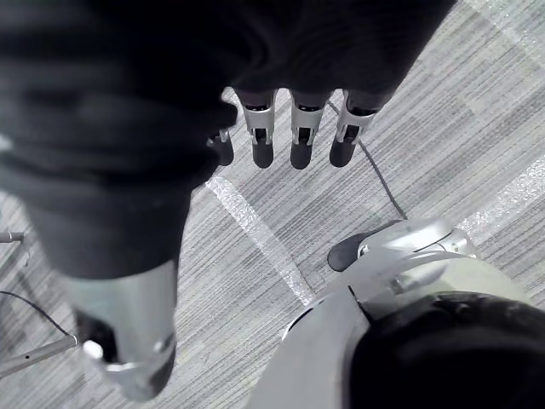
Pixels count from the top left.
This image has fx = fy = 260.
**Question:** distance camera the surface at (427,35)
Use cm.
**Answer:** 6.9 centimetres.

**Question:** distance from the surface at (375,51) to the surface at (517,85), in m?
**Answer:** 0.716 metres.

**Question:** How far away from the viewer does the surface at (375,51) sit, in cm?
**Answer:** 7.0 centimetres.

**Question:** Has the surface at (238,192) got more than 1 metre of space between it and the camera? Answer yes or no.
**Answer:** No.

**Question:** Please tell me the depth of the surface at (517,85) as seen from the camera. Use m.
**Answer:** 0.531 metres.

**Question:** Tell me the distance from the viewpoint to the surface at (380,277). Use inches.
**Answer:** 5.3 inches.

